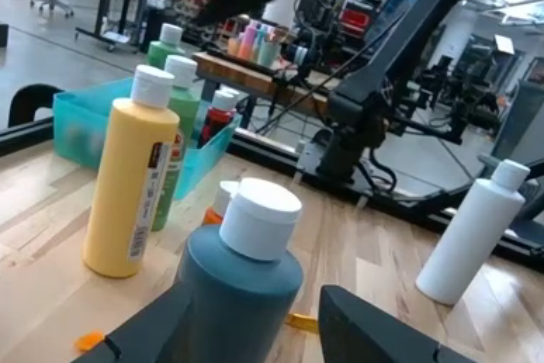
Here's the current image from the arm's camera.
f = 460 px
the teal bottle at pixel [236, 300] distance from viewpoint = 17 cm
